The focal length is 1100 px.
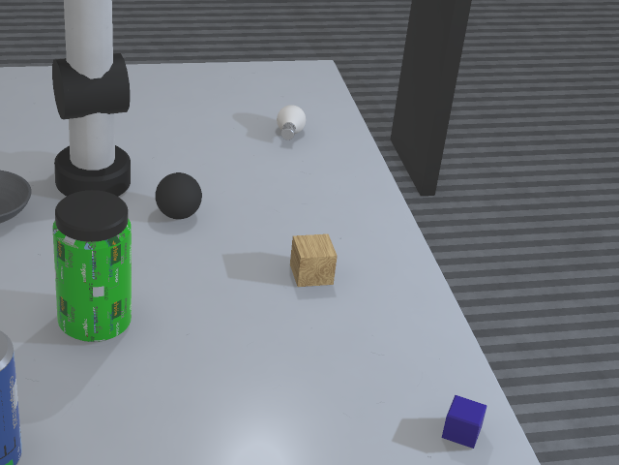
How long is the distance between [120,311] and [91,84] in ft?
0.90

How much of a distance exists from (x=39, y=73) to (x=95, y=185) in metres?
0.33

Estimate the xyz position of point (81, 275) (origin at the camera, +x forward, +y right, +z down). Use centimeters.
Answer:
(100.5, -21.0, 4.0)

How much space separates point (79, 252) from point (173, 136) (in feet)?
1.40

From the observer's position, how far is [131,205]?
1.25m

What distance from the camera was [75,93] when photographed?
46.18 inches

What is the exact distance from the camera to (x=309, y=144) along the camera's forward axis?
1.40 metres

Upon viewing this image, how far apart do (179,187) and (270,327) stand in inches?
8.19

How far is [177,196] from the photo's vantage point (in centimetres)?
120.6

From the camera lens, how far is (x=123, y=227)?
100.2 centimetres

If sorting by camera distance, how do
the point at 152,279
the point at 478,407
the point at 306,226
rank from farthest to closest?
1. the point at 306,226
2. the point at 152,279
3. the point at 478,407

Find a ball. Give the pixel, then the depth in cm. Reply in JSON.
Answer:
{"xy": [178, 196], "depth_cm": 120.6}

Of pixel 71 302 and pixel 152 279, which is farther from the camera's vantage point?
pixel 152 279

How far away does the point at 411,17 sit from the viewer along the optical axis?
2763 millimetres

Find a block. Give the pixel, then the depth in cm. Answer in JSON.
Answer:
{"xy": [464, 421], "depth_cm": 97.7}

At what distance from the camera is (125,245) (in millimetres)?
1011

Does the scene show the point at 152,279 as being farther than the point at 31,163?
No

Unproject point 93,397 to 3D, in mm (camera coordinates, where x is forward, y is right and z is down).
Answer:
(997, -198, 151)

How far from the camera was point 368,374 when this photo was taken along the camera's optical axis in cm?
105.9
